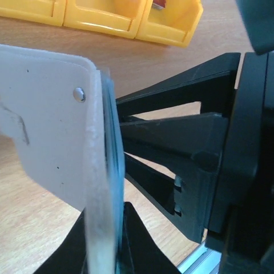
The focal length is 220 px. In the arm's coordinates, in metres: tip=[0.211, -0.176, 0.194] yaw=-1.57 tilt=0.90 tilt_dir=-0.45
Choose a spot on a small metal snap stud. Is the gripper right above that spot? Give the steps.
Small metal snap stud: at (79, 94)
Where the gripper would land: (30, 211)
Error right in the image ≈ -0.021 m (measured in the arm's xy plane; from this camera angle, the point appears right of the landing spot)
Error up in the image ≈ 0.046 m
Image right, in the arm's axes = (cos(yaw), sin(yaw)) = (cos(-1.57), sin(-1.57)) = (0.001, -1.000)
Image up, in the arm's axes = (-sin(yaw), cos(yaw)) = (1.000, 0.001)
Move = error right × image right + error up × image up = -0.021 × (0.001, -1.000) + 0.046 × (1.000, 0.001) = (0.046, 0.021) m
Target = tip + move = (0.211, -0.176) + (0.046, 0.021) = (0.257, -0.155) m
Distance to move = √(0.046² + 0.021²) = 0.051 m
Lined up (within 0.02 m)? 0.051 ≥ 0.02, so no
